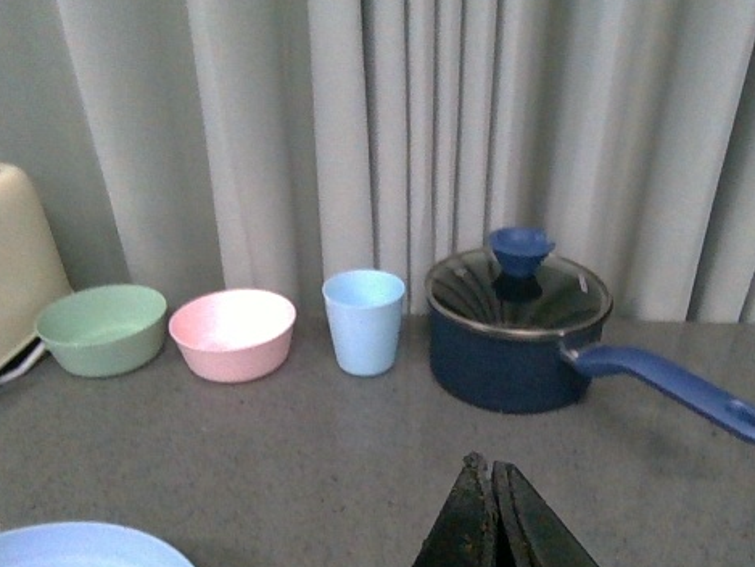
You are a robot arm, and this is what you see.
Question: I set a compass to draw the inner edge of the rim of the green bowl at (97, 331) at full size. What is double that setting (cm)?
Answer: approximately 11.9 centimeters

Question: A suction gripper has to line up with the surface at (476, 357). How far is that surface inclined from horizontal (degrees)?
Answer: approximately 88 degrees

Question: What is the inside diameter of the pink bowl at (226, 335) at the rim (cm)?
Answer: approximately 11.6 centimeters

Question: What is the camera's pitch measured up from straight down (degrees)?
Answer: approximately 64 degrees

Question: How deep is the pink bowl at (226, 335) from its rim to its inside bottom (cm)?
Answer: approximately 3.7 centimeters

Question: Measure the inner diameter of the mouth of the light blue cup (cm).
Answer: approximately 7.3 centimeters

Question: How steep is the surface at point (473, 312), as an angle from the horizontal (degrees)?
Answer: approximately 2 degrees

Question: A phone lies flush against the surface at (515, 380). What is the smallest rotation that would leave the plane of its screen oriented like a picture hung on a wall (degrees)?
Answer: approximately 1 degree

